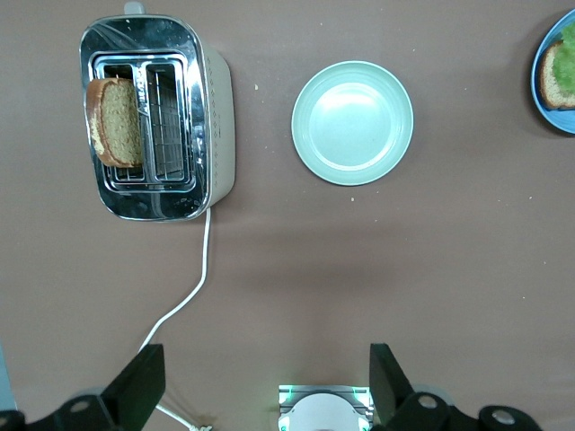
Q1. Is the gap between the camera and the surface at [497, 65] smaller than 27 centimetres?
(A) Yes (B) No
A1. (B) No

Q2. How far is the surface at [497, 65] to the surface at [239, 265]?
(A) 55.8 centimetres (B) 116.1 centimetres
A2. (A) 55.8 centimetres

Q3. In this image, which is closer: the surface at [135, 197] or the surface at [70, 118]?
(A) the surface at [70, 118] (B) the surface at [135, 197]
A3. (B) the surface at [135, 197]

